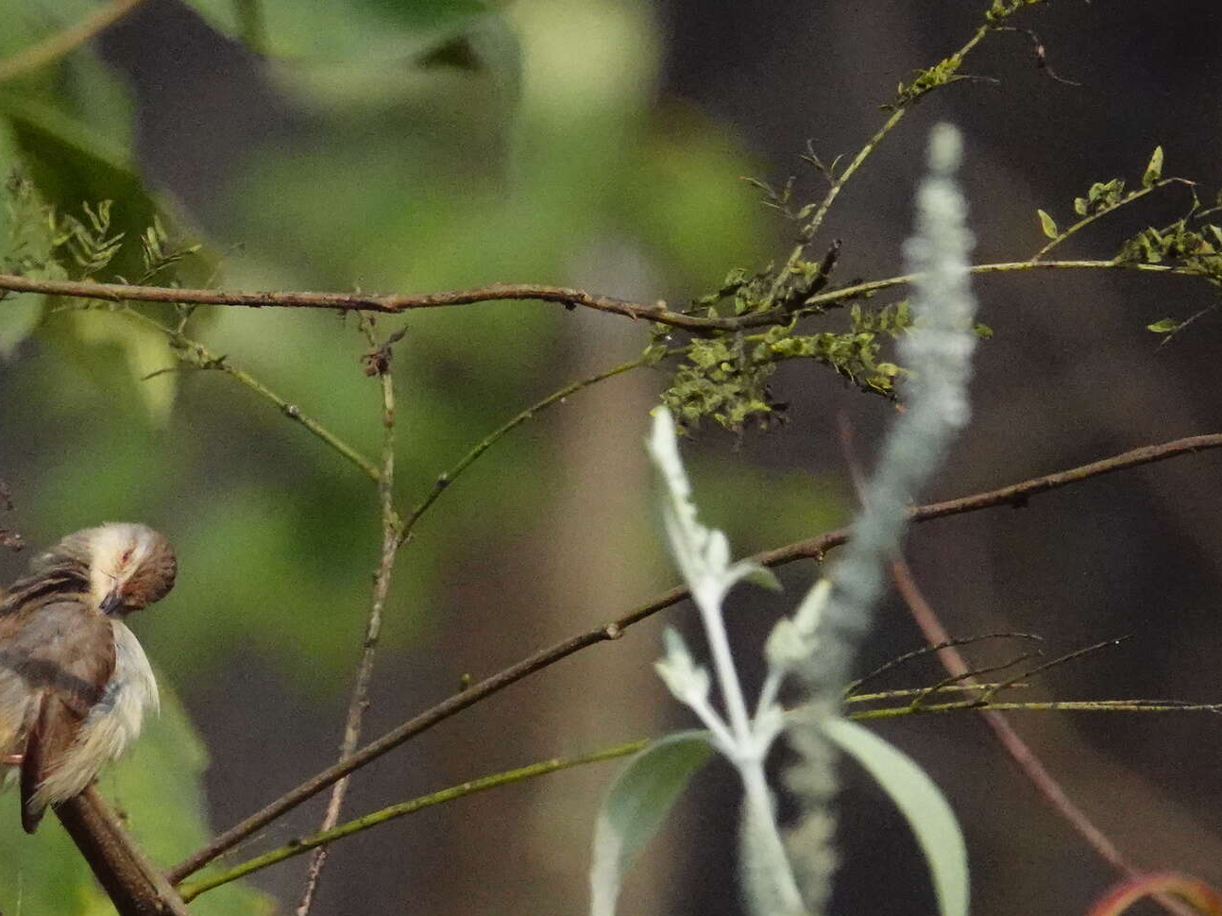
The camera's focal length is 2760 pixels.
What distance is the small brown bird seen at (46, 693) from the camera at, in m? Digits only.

0.633

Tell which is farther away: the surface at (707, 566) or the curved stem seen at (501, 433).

curved stem seen at (501, 433)

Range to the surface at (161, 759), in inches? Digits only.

28.1

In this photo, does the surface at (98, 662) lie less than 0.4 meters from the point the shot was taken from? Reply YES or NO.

NO

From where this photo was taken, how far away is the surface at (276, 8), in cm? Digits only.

64.0

